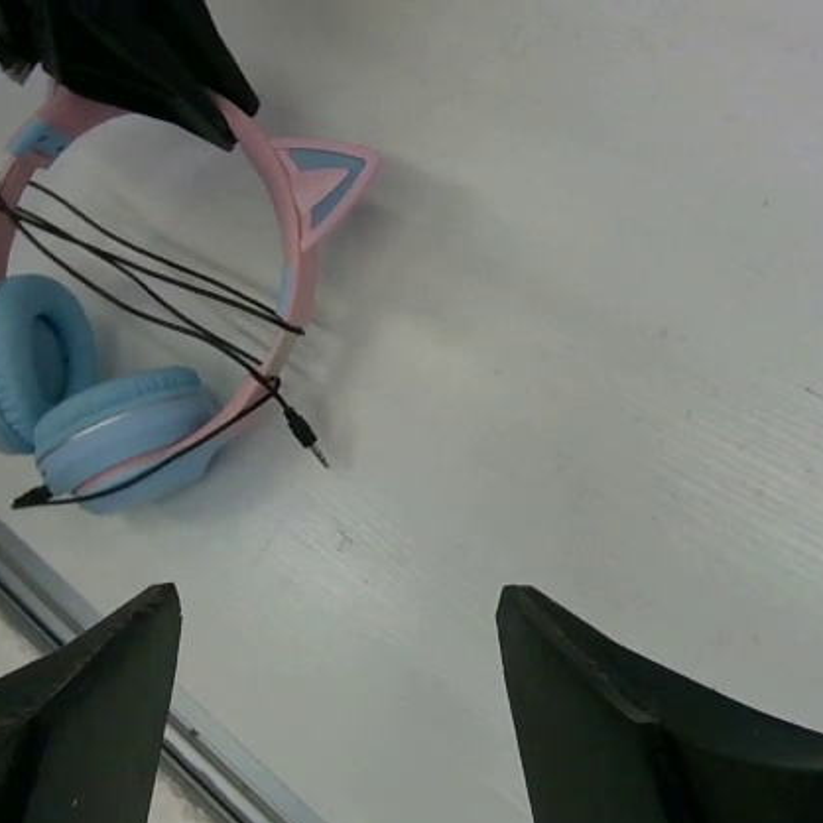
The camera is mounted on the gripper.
1. Can you confirm the jaws are lined up with the pink headband located at (317,178) to within 1 cm?
no
2. how far ahead of the gripper tips is the pink headband located at (317,178) along its axis
The pink headband located at (317,178) lies ahead of the gripper tips, along the gripper axis, by 23.4 cm.
